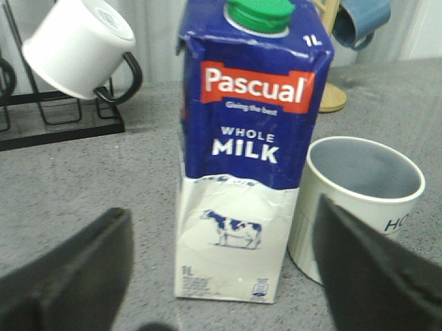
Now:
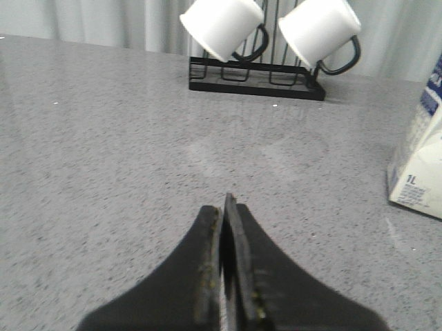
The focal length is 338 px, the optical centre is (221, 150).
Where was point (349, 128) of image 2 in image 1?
[148, 170]
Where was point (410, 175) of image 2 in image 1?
[184, 266]
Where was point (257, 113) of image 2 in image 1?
[18, 180]
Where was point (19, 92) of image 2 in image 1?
out of view
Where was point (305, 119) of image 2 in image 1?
[91, 171]
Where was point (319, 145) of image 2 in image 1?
[100, 214]
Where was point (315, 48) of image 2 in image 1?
[80, 77]
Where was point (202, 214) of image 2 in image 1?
on the gripper
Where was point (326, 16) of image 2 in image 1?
[74, 37]
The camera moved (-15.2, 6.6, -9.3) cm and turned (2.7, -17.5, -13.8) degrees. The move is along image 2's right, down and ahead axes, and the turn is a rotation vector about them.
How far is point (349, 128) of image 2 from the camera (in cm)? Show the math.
Match in image 1: (148, 170)
Lens distortion: small
Corrected for the turn = (148, 170) rotated by (-2.7, 17.5, 13.8) degrees = (247, 180)
Shift in x = 247 - 349 = -102 px
Pixels from centre = 247 - 221 = 26 px
Depth = (focal length * move right - pixels from centre * move ahead) / shift = (338 * (-15.2) - 26 * (-9.3)) / (-102) = (-5137.6 - (-241.8)) / (-102) = -4895.8 / (-102) = 48.0 cm
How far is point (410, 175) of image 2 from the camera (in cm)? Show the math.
Match in image 1: (184, 266)
Lens distortion: small
Corrected for the turn = (184, 266) rotated by (-2.7, 17.5, 13.8) degrees = (258, 284)
Shift in x = 258 - 410 = -152 px
Pixels from centre = 258 - 221 = 37 px
Depth = (focal length * move right - pixels from centre * move ahead) / shift = (338 * (-15.2) - 37 * (-9.3)) / (-152) = (-5137.6 - (-344.1)) / (-152) = -4793.5 / (-152) = 31.5 cm
